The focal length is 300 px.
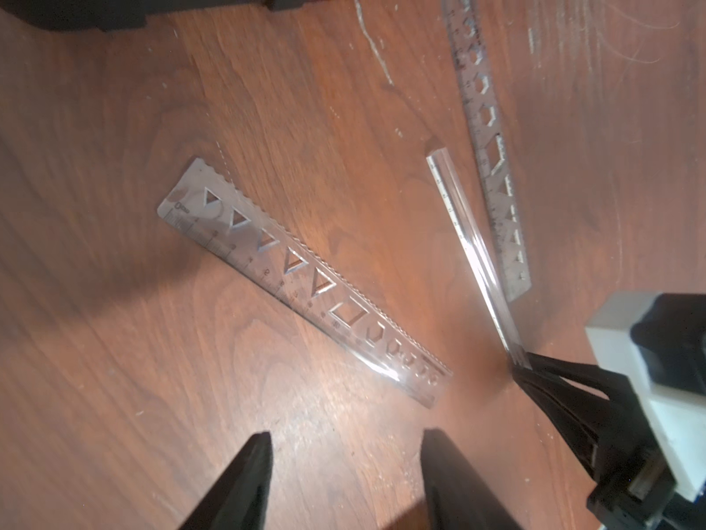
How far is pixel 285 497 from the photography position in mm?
174

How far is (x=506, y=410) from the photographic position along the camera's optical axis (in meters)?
0.255

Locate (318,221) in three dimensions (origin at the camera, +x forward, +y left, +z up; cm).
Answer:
(16.8, 1.9, 2.3)

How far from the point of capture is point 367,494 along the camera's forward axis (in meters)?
0.200

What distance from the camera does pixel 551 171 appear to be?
0.251m

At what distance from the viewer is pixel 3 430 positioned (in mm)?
118

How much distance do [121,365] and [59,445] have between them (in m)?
0.038

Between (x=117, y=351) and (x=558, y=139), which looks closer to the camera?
(x=117, y=351)

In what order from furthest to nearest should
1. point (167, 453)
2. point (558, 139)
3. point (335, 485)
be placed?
point (558, 139) > point (335, 485) > point (167, 453)

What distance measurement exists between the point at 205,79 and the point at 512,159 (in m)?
0.212

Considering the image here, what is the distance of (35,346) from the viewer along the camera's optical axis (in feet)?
0.396

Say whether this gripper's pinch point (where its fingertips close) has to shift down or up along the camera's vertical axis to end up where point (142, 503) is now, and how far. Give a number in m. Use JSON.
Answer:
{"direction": "down", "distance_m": 0.057}

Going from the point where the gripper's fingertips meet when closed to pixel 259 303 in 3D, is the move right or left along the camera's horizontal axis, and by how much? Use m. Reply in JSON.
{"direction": "left", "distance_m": 0.049}

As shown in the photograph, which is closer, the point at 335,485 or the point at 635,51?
the point at 335,485

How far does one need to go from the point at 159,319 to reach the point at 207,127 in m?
0.088

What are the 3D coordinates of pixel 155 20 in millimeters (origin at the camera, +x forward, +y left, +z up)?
(128, 85, 98)

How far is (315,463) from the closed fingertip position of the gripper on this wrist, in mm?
109

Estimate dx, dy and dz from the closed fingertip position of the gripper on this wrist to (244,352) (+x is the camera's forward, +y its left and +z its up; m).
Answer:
(0.062, 0.057, 0.008)

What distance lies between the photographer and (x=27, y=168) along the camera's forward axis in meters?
0.115

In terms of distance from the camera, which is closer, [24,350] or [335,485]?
[24,350]

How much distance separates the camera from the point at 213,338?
0.149m

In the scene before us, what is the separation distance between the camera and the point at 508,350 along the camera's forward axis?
0.249m

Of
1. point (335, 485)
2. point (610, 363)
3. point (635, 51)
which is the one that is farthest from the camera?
point (635, 51)

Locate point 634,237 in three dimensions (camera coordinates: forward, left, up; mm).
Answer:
(322, -305, 28)

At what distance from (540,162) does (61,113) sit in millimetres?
298

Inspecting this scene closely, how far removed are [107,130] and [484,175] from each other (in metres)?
0.220

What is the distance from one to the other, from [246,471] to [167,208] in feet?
0.371
